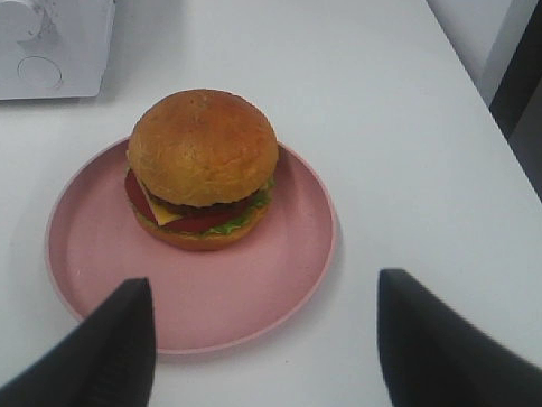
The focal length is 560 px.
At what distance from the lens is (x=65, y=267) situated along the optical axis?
1.300ft

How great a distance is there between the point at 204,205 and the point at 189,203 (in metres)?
0.01

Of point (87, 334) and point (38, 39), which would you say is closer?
point (87, 334)

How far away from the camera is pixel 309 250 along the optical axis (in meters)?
0.42

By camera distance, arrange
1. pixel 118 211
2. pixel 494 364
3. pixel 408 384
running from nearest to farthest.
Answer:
pixel 494 364
pixel 408 384
pixel 118 211

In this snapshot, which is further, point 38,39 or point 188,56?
point 188,56

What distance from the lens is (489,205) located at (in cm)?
47.5

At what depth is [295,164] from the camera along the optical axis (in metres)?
0.45

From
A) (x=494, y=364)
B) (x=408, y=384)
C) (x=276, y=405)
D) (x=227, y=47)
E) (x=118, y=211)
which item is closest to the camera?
(x=494, y=364)

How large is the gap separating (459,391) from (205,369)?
0.31m

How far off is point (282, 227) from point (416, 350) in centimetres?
34.0

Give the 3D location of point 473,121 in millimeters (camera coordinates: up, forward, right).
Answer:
(79, 542, 195)

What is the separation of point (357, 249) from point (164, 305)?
15.3 centimetres

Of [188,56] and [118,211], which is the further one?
[188,56]

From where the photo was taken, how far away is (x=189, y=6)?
0.65 m

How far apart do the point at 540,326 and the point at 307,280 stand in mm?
167

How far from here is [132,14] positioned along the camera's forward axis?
62.8 centimetres

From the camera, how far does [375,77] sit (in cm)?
57.8

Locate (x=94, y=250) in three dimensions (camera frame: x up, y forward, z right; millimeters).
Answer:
(-35, 415, -130)

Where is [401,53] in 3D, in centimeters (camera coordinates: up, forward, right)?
(16.5, 60.8, 14.3)

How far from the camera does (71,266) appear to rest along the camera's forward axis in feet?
1.32

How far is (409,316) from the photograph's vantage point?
0.10 m
